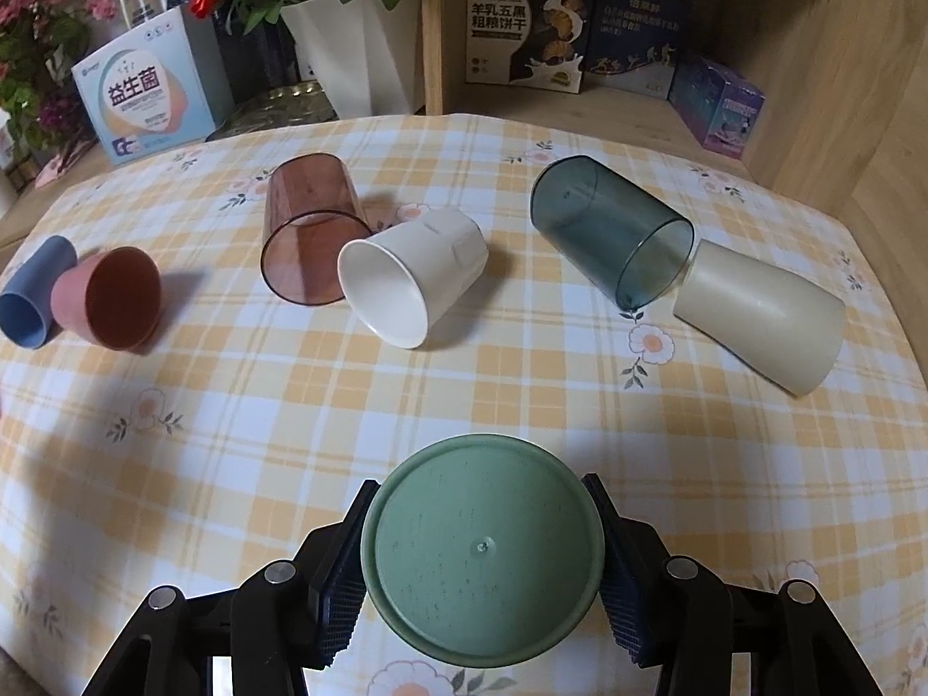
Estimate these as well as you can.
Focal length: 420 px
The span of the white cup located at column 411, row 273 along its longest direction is 0.082 m.
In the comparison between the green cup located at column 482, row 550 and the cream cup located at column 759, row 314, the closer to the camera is the green cup.
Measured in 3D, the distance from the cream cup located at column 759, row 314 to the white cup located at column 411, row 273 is 0.191 m.
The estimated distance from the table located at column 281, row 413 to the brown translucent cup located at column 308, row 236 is 0.097 m.
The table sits 0.209 m from the camera.
